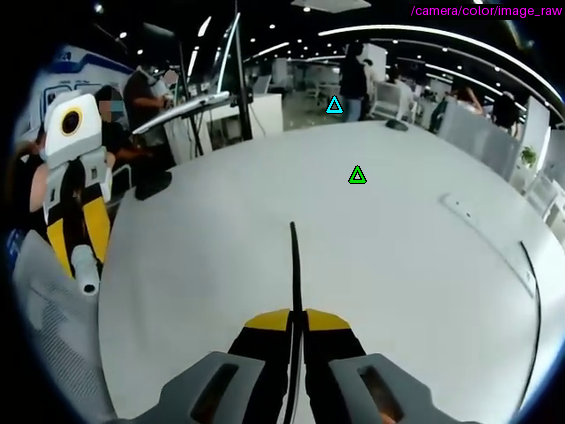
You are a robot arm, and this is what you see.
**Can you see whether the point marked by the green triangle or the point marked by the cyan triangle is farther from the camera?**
point marked by the cyan triangle

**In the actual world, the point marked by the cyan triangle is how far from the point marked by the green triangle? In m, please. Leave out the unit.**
3.8

